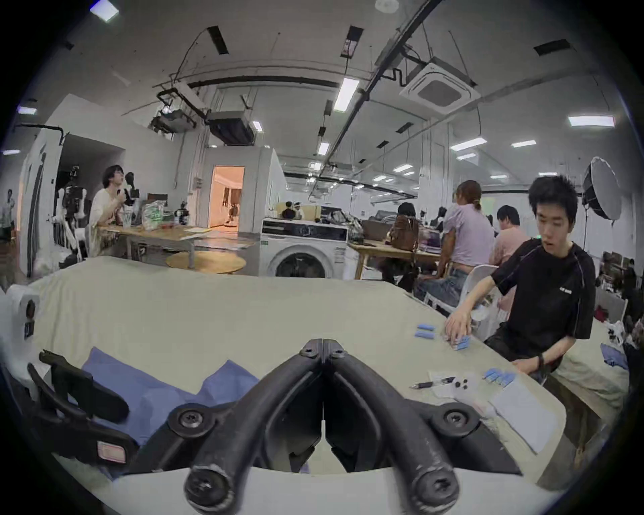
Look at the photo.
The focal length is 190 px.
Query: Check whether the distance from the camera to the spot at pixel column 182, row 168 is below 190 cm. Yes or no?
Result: no
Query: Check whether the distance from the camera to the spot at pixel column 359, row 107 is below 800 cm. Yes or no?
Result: yes
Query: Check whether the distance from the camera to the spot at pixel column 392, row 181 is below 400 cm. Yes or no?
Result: no
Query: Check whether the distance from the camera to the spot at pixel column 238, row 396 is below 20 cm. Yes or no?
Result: no
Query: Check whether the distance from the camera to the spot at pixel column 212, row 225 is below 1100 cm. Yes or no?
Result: yes
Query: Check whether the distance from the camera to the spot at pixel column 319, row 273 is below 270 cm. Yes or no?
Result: yes
